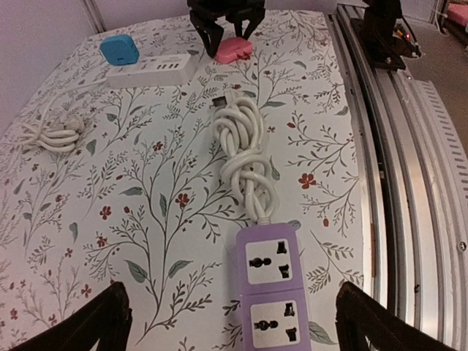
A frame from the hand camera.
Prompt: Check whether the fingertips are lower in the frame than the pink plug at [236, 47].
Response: Yes.

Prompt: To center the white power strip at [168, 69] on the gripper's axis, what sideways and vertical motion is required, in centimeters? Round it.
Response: To center the white power strip at [168, 69] on the tool axis, the gripper moves 10 centimeters left and 8 centimeters up.

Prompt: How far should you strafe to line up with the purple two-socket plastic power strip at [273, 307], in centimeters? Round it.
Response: 3 centimeters right to line up with the purple two-socket plastic power strip at [273, 307].

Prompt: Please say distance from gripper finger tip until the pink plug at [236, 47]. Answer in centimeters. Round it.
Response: The gap is 39 centimeters.

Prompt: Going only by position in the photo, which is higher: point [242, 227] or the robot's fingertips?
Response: Point [242, 227] is higher in the photo.

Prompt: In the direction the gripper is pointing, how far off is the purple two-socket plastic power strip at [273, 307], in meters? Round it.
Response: Around 0.04 meters forward.

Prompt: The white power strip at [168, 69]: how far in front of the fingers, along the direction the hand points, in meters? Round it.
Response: 0.32 meters.

